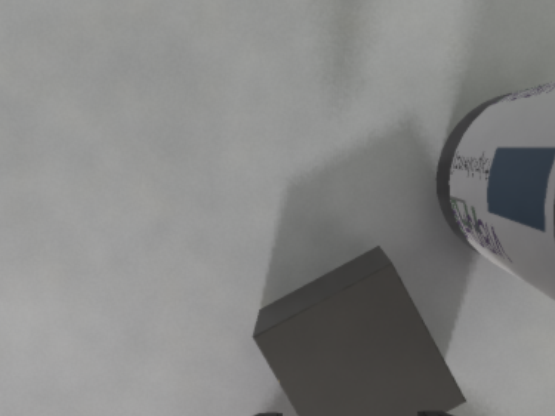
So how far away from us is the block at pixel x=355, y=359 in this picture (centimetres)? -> Looks like 14.0 centimetres.
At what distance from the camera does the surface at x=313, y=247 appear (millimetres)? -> Depth: 162 millimetres.
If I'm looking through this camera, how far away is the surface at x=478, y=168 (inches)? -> About 4.7 inches.
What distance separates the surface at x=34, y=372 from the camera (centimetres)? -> Depth: 17.0 centimetres.
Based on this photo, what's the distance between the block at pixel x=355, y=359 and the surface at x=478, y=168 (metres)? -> Best guess: 0.055 metres.
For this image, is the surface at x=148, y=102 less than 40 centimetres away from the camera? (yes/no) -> Yes.
